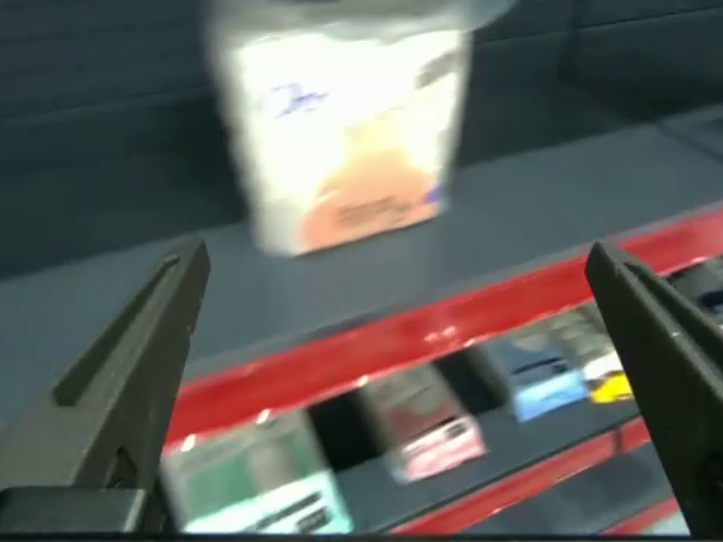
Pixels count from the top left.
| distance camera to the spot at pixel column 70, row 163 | 507 mm. |
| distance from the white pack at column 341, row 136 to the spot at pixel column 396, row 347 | 149 mm. |
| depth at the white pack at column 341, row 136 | 325 mm. |
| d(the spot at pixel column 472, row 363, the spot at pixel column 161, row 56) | 618 mm. |
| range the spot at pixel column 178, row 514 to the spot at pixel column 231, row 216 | 405 mm. |
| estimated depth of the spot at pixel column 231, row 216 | 426 mm. |
